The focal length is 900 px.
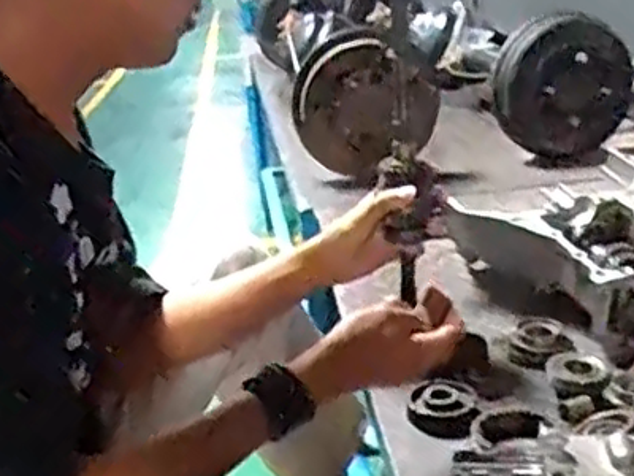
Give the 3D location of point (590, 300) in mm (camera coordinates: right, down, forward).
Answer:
(299, 69, 978)

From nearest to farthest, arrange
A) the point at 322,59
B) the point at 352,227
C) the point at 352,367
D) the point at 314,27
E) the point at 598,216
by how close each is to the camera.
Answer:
1. the point at 352,367
2. the point at 352,227
3. the point at 598,216
4. the point at 322,59
5. the point at 314,27

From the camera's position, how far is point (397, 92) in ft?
5.230

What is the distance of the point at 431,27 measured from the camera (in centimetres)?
228.5

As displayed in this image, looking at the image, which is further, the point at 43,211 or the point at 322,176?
the point at 322,176

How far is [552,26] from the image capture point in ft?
5.376

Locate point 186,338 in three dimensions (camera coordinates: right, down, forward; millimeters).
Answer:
(-136, 105, 947)

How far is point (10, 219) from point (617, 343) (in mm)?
631

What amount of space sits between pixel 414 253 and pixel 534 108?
0.777 metres

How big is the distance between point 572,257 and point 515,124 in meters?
0.761

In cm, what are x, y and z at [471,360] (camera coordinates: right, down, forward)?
(16.1, 12.8, 93.5)

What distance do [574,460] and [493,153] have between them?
4.100 feet

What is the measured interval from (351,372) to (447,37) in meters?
1.699

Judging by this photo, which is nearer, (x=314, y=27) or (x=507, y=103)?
(x=507, y=103)

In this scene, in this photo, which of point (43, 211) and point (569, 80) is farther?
point (569, 80)

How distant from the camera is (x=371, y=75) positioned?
5.223ft

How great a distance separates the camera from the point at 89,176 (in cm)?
79.0

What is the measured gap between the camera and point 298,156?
5.642ft

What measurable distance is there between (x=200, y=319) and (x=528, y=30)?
0.977 meters

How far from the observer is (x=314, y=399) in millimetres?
716

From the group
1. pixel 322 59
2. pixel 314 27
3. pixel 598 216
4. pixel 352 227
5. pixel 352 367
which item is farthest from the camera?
pixel 314 27

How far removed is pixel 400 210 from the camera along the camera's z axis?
97.2 cm

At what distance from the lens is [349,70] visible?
1.622m
